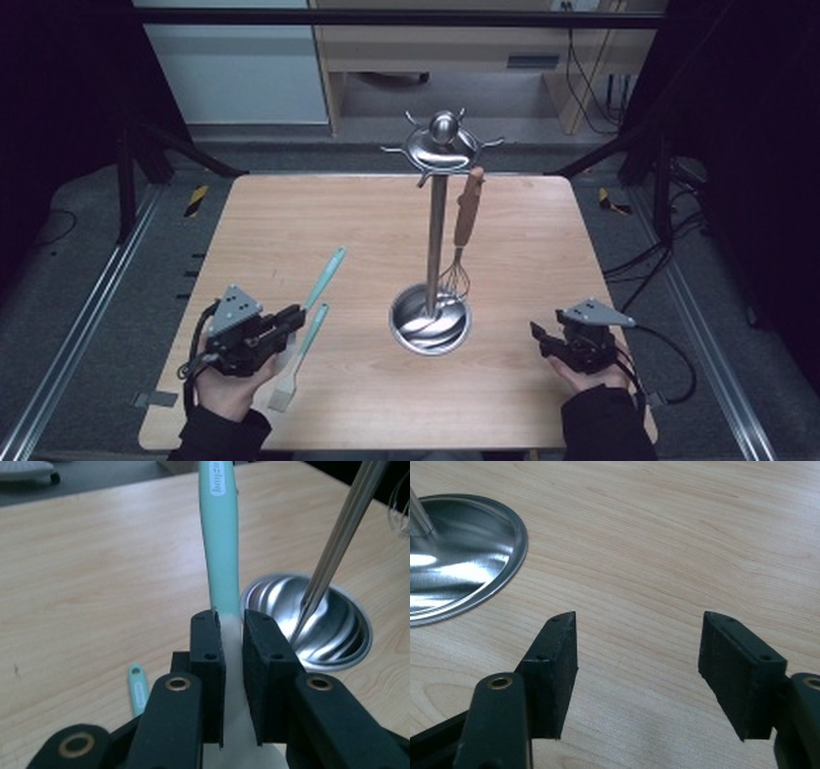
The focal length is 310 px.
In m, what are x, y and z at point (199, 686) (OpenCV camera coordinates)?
(-0.001, 0.016, 0.070)

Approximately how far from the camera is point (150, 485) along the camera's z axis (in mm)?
532

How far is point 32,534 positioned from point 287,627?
349 millimetres

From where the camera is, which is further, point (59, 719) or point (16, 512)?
point (16, 512)

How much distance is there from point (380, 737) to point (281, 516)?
48.9 cm

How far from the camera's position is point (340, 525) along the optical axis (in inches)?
10.11

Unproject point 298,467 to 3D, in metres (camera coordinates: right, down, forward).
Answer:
(0.198, -0.314, 0.654)

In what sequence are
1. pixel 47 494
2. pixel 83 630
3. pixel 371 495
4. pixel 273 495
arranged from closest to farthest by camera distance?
1. pixel 371 495
2. pixel 83 630
3. pixel 273 495
4. pixel 47 494

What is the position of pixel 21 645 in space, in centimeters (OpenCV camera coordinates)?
(-17.3, 2.9, 28.2)

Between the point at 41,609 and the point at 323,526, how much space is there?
1.387 ft

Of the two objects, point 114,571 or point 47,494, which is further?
point 47,494

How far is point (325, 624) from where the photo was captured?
0.331 meters

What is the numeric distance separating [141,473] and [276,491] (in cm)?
154.5

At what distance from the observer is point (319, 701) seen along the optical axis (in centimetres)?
6.6

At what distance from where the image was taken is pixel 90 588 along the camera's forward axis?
0.343 metres

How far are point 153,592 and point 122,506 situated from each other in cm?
20.4

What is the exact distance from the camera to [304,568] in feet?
1.343

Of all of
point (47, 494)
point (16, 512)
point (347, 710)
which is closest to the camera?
point (347, 710)

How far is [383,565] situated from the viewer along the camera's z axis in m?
0.431

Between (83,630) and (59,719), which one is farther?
(83,630)

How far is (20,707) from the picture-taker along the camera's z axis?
0.242m

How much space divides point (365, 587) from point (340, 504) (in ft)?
0.753

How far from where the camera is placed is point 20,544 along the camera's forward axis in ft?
1.264
